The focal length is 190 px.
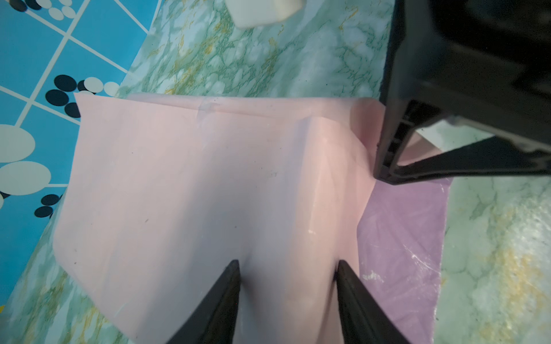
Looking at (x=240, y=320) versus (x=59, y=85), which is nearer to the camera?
(x=240, y=320)

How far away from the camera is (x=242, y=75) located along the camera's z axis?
0.760ft

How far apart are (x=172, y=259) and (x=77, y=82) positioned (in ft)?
1.320

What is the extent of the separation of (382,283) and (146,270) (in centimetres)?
15.2

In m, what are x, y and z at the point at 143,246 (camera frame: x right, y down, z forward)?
(-0.092, 0.051, 0.122)

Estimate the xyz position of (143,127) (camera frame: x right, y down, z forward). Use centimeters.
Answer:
(-11.1, -2.3, 14.7)

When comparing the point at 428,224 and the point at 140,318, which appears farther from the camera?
the point at 428,224

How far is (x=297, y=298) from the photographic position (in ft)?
0.248

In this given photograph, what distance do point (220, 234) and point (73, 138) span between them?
0.430 metres

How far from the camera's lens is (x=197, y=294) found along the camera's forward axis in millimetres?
100

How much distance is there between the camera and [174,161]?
0.129 metres

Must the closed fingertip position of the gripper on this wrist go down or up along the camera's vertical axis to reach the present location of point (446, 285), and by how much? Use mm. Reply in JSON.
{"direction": "down", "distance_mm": 23}

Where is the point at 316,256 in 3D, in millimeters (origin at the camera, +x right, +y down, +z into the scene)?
(12, 37, 78)

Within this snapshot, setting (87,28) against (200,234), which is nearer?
(200,234)

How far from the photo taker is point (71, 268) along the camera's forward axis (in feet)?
0.476

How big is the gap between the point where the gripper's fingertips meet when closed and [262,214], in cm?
2.8

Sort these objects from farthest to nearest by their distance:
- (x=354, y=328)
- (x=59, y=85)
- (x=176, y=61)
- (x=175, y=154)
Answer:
(x=59, y=85)
(x=176, y=61)
(x=175, y=154)
(x=354, y=328)

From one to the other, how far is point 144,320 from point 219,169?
88 mm

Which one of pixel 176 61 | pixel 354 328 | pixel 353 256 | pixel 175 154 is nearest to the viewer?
pixel 354 328

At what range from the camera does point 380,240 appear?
0.138 meters

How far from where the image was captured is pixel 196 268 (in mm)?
104

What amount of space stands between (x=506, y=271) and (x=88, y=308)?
0.403 meters

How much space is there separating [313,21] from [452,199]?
20.3 centimetres

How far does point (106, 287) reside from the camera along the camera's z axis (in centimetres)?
12.6

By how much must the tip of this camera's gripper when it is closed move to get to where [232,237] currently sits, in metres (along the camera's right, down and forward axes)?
(-0.028, -0.013, 0.007)

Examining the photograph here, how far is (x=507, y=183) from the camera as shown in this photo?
0.121 meters

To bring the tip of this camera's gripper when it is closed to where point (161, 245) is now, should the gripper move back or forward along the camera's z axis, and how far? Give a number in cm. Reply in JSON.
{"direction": "forward", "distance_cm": 2.3}
